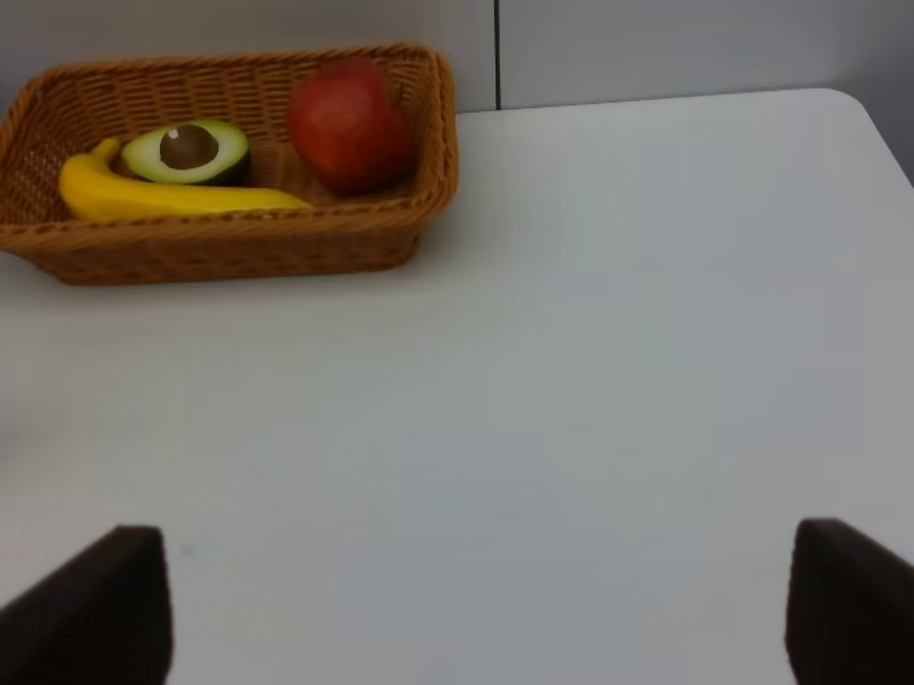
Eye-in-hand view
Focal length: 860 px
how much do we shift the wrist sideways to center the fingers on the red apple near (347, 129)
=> Probably 0.069 m to the left.
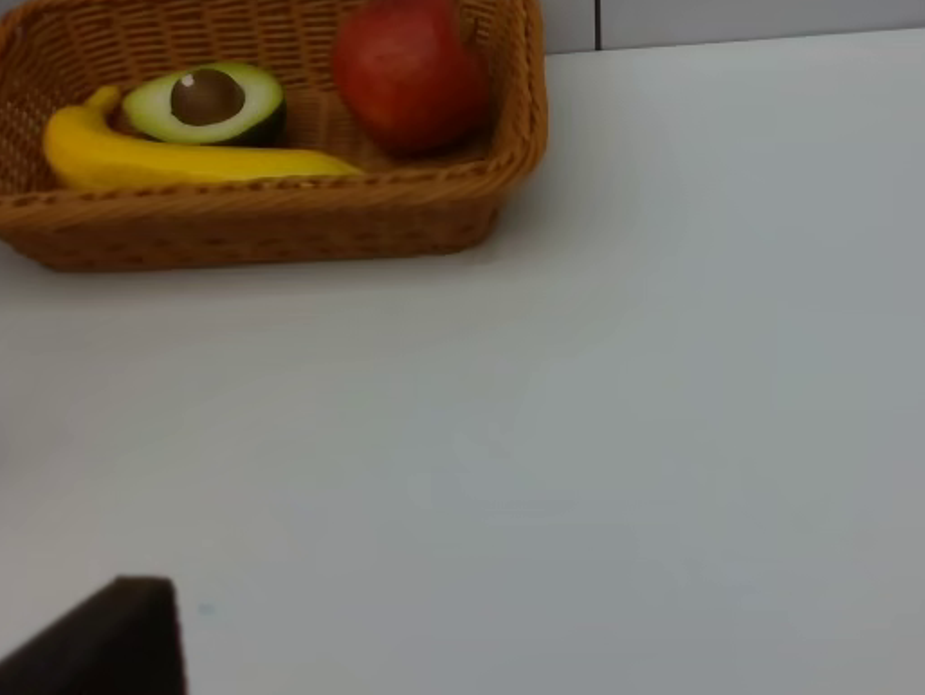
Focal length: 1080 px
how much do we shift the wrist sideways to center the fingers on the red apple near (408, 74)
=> Probably 0.069 m to the left.
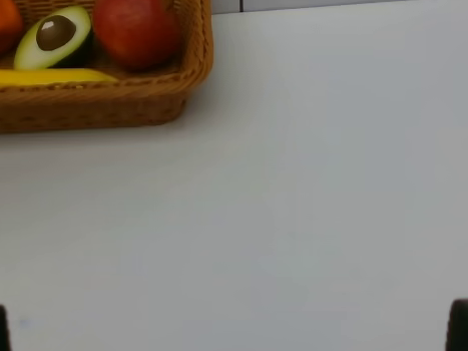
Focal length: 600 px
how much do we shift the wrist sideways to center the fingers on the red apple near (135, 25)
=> Probably 0.069 m to the left.
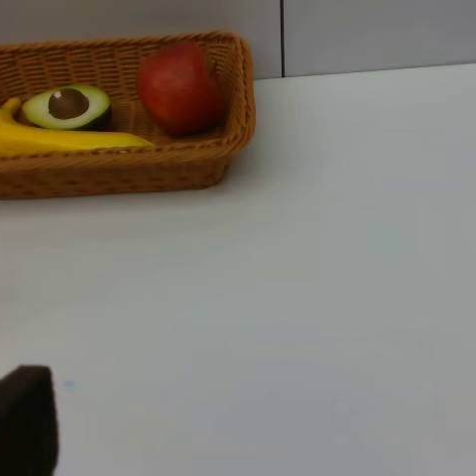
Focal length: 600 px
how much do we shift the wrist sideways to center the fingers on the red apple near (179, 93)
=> Probably 0.070 m to the left.
